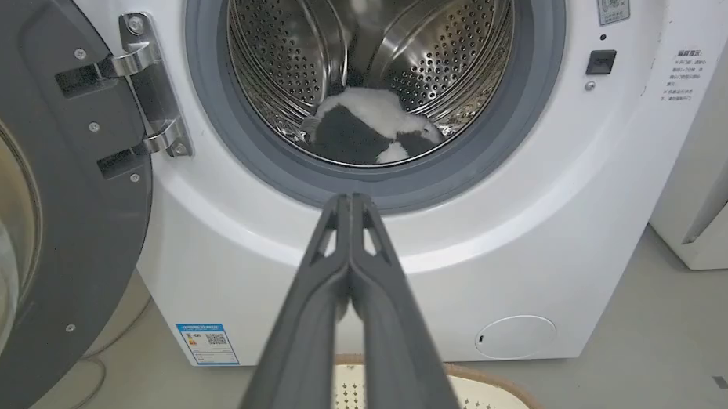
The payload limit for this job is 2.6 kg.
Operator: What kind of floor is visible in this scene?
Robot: It is a plain, smooth grey floor.
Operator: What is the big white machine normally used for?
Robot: Washing clothes
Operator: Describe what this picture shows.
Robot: A gripper points toward an open white front-loading washing machine with a dark grey and white soft item in its drum, and part of a light-coloured basket with holes is on the floor below.
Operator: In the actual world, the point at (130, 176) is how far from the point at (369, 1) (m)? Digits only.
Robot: 0.484
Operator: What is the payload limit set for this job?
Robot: 2.6 kg
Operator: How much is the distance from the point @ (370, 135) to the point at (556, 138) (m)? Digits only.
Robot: 0.265
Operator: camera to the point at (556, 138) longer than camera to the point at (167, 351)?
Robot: no
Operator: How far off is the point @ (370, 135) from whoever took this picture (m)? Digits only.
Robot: 0.572
